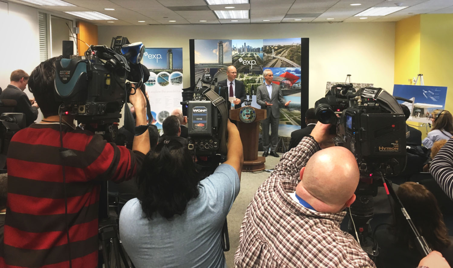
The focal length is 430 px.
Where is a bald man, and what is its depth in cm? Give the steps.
Pixel: (304, 210)
Edge pixels: (275, 266), (336, 146)
Size in the image = √((336 - 275)² + (266 - 146)²) = 135 px
True size ≈ 47.7 cm
Depth = focal length · true size / size in the image = 430 · 47.7 / 135 = 151.9 cm
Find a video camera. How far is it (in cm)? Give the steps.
Pixel: (99, 84)
Edge pixels: (75, 118), (128, 40)
Size in the image = √((128 - 75)² + (118 - 40)²) = 94 px
True size ≈ 39.9 cm
Depth = focal length · true size / size in the image = 430 · 39.9 / 94 = 182.5 cm
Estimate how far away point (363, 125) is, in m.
1.80
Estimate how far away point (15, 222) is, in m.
1.72
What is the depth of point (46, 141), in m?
1.71
